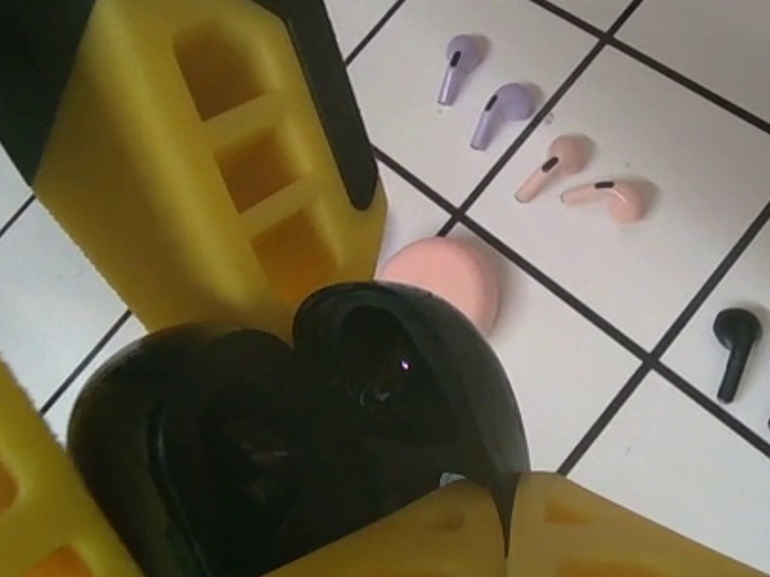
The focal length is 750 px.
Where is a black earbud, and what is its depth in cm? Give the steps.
Position in the image: (738, 327)
Edge pixels: (737, 308), (737, 386)
Apparent size = 386 - 308 = 78 px
Actual size ≈ 2.7 cm
Depth = focal length * actual size / apparent size = 750 * 2.7 / 78 = 26.0 cm
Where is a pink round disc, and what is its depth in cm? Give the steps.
Position in the image: (442, 266)
Edge pixels: (400, 250), (497, 302)
Apparent size = sqrt((497 - 400)^2 + (302 - 250)^2) = 110 px
Actual size ≈ 4.3 cm
Depth = focal length * actual size / apparent size = 750 * 4.3 / 110 = 29.3 cm
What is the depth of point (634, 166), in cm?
30.1
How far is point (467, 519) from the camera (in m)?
0.078
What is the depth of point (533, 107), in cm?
32.3
